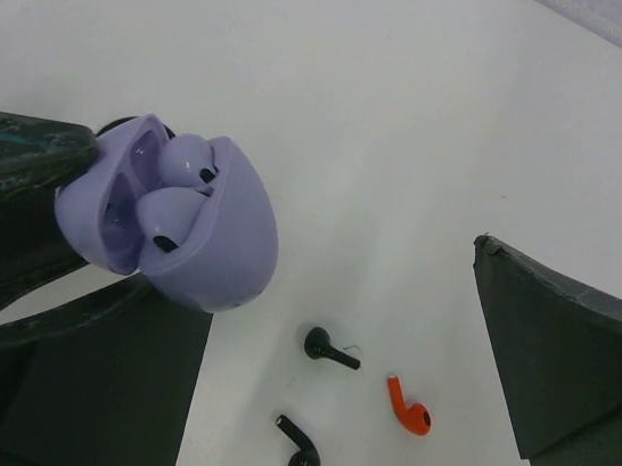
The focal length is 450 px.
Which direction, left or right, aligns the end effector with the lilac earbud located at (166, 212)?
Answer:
left
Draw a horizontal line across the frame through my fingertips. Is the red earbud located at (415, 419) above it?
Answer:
no
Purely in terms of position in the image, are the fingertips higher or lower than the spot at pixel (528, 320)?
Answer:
higher
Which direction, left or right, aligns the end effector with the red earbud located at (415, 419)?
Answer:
right
